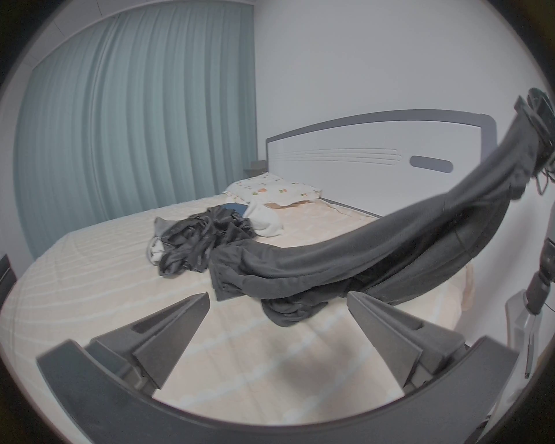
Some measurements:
Query: Please report the distance between the lens and pixel (247, 161). Answer in a sentence.
Result: The camera is separated from pixel (247, 161) by 163.3 centimetres.
Query: Please report the distance between the lens and pixel (186, 124). Answer in a sentence.
Result: The camera is separated from pixel (186, 124) by 114.4 centimetres.
Query: Please report the distance between the lens and pixel (220, 90). Answer in a sentence.
Result: The camera is separated from pixel (220, 90) by 117.1 centimetres.
Query: Please report the distance between the lens and pixel (354, 173). Answer in a sentence.
Result: The camera is separated from pixel (354, 173) by 62.7 centimetres.
Query: Please report the distance between the lens and pixel (183, 114). Answer in a sentence.
Result: The camera is separated from pixel (183, 114) by 109.1 centimetres.
Query: Please report the distance between the lens and pixel (356, 191). Answer in a sentence.
Result: The camera is separated from pixel (356, 191) by 64.3 centimetres.
